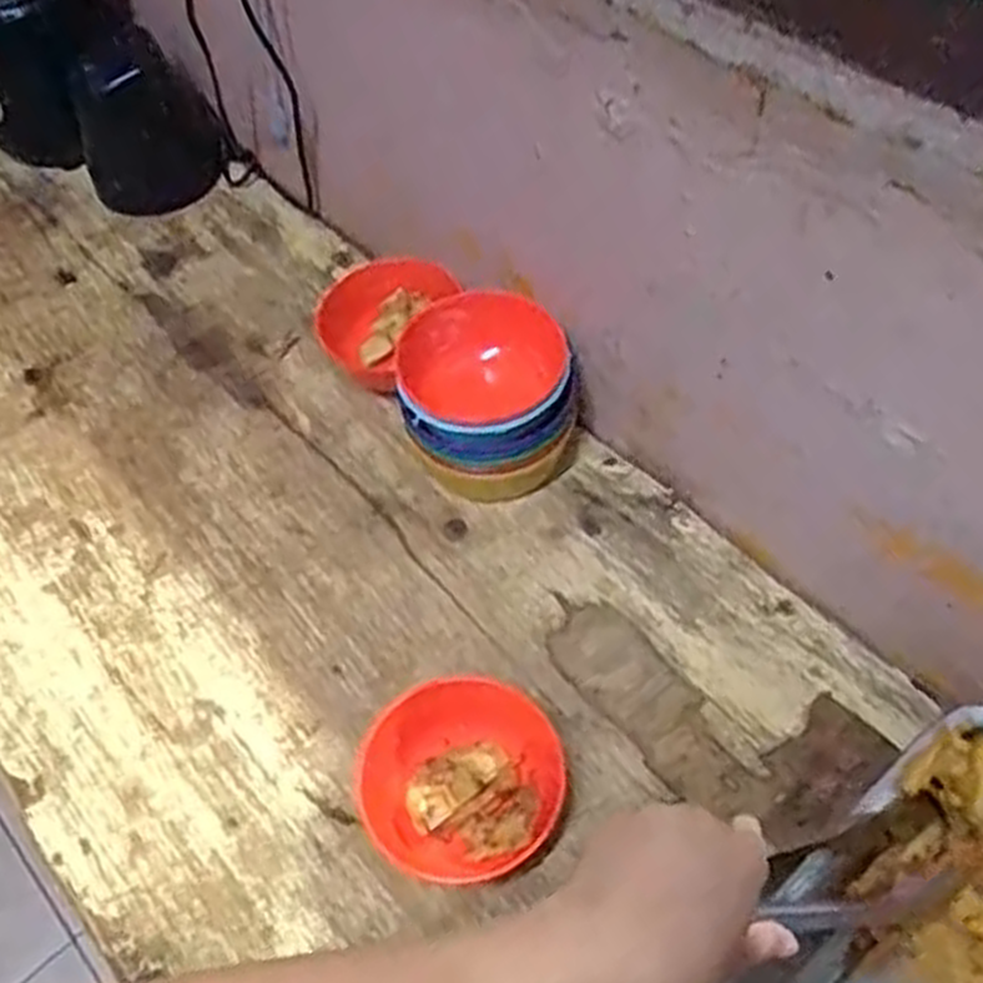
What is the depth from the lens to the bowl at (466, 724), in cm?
55.6
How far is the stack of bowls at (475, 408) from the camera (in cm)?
68.3
